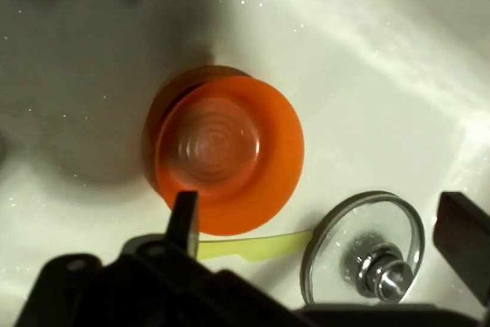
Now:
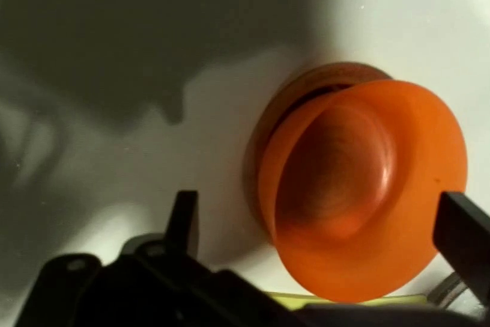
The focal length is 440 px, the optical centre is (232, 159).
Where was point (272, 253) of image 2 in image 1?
hidden
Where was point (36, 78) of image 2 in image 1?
out of view
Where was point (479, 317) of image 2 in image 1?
[356, 241]
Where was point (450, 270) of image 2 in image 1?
[327, 208]
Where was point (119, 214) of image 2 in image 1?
[54, 195]
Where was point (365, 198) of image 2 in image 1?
[243, 162]
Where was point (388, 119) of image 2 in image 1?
[246, 102]
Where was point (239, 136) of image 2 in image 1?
[133, 129]
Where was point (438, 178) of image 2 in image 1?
[288, 140]
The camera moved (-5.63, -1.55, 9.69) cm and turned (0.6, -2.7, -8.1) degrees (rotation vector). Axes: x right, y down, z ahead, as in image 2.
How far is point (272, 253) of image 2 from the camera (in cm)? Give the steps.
In image 1: hidden, so can't triangulate
Depth by eye ≈ 26.1 cm
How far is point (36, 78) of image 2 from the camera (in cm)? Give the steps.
In image 1: out of view, so can't triangulate
Depth by eye ≈ 17.9 cm
